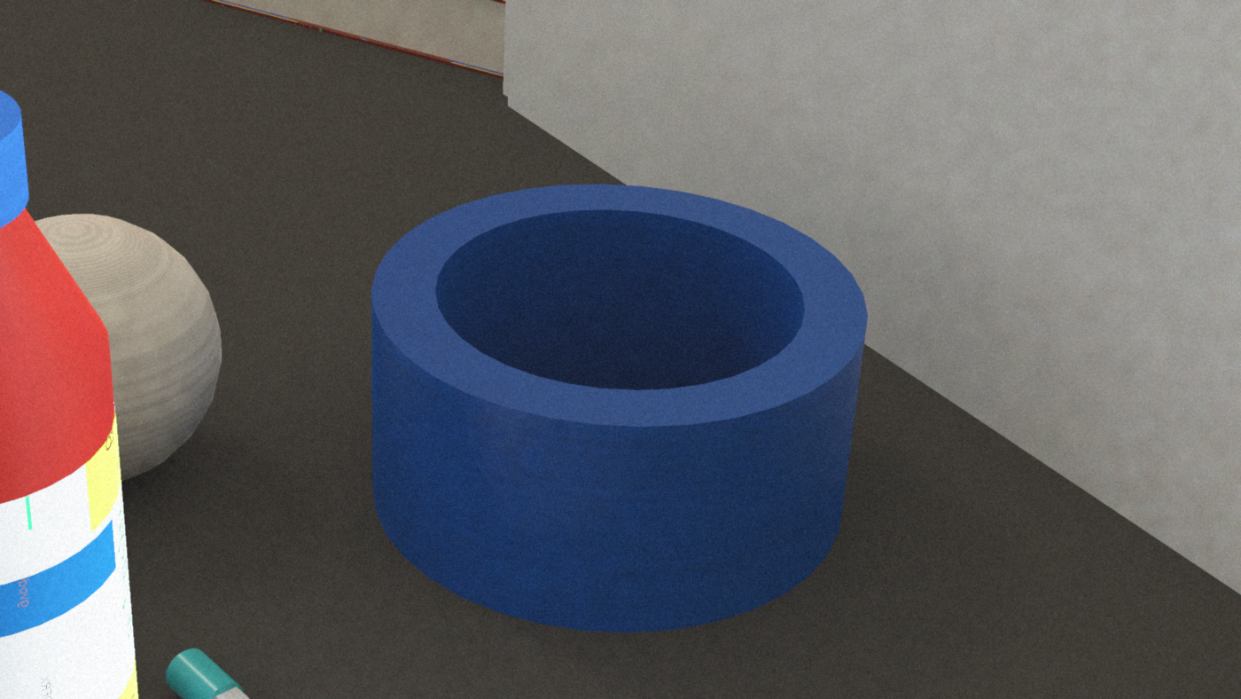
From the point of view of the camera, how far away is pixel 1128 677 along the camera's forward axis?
40.7 centimetres

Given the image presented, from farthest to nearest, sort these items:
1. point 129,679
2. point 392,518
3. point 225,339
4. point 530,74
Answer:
point 530,74
point 225,339
point 392,518
point 129,679

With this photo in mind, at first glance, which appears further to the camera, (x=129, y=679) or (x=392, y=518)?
(x=392, y=518)

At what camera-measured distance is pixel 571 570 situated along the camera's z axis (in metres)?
0.403

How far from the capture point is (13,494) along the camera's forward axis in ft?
1.007

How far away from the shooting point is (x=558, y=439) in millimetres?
389

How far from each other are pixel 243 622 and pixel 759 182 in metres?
0.192

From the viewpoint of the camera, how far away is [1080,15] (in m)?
0.428

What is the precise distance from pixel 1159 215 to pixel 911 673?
0.349 ft

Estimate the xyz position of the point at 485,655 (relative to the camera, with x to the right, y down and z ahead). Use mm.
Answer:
(-26, 59, 402)

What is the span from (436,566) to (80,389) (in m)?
0.122

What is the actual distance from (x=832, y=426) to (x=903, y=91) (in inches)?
3.98

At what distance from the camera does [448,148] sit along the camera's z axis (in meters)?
0.597

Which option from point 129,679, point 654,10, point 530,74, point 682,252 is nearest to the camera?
point 129,679

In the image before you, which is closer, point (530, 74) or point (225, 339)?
point (225, 339)

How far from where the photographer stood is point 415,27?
651 mm

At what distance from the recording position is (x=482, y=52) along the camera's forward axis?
2.112 feet

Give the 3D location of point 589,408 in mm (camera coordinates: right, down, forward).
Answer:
(-6, 11, 390)

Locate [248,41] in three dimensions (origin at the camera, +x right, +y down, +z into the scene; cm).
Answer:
(-11.7, -9.7, 65.7)

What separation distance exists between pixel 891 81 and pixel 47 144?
24.6 centimetres

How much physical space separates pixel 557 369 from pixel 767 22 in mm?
104

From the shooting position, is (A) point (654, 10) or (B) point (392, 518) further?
(A) point (654, 10)

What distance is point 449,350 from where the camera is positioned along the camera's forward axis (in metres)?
0.405
